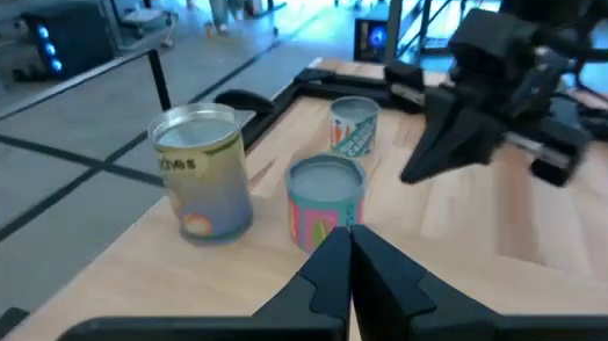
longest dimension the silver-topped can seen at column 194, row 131 0.111 meters
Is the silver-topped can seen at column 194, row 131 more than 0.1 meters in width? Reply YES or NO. NO
